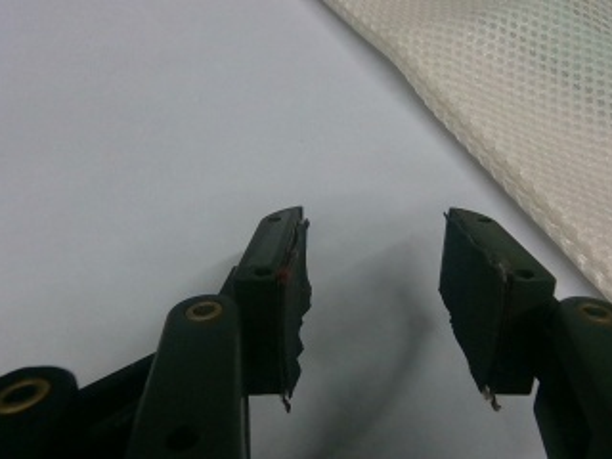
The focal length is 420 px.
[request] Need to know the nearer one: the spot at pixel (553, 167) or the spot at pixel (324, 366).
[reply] The spot at pixel (324, 366)
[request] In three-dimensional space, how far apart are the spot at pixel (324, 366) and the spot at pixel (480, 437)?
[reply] 1.7 inches
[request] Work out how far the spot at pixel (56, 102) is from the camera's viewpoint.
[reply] 6.3 inches
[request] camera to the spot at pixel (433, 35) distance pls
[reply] 6.3 inches
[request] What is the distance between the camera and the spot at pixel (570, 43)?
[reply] 6.1 inches
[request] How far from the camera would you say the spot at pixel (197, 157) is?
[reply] 5.7 inches
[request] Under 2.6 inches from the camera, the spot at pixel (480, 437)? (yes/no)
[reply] No
